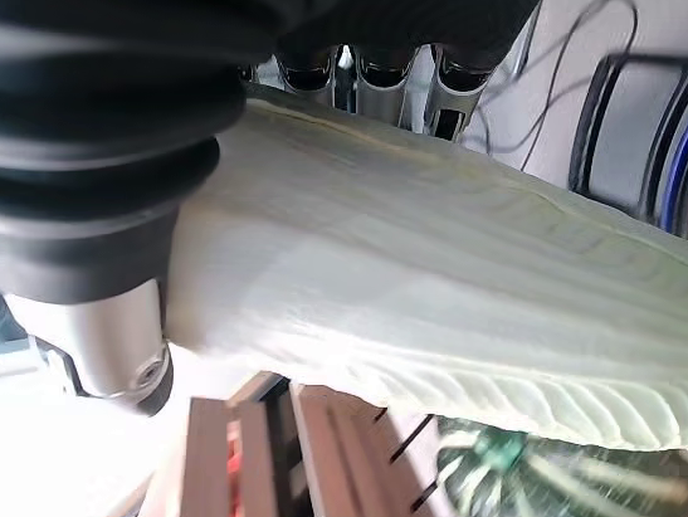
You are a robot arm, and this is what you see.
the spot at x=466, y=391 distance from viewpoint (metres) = 0.10
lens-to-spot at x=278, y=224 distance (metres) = 0.09
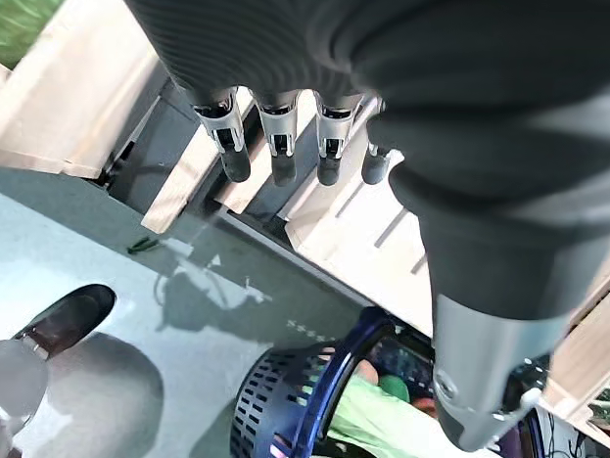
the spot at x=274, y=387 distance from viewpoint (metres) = 0.48
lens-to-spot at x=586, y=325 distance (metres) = 0.42
